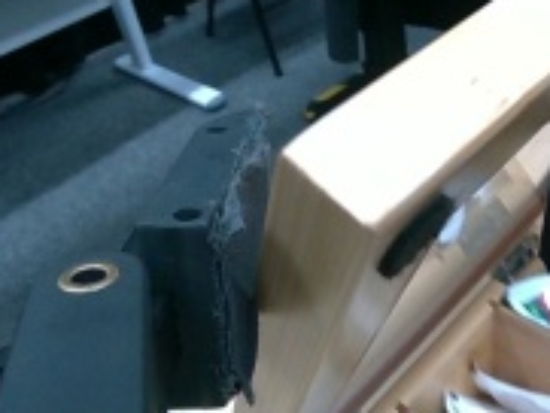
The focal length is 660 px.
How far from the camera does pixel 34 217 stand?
1717mm

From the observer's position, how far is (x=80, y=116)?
206.2 cm

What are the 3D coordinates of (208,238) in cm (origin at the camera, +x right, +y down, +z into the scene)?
(-0.7, 0.4, 7.9)

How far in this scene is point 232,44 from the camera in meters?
2.222

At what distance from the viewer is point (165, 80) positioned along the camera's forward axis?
2.052 meters

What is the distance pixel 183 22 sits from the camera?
241.9 cm

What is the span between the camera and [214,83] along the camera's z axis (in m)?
2.041

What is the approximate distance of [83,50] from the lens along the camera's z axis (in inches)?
91.10

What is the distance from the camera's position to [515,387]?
30.8 centimetres

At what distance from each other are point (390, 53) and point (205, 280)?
58.98 inches

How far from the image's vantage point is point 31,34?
1.937 meters

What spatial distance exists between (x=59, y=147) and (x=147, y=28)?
64.0cm

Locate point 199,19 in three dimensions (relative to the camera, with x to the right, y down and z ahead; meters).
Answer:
(-0.266, -0.675, 2.411)

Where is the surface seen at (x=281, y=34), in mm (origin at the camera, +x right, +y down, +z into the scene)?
(26, -576, 2211)
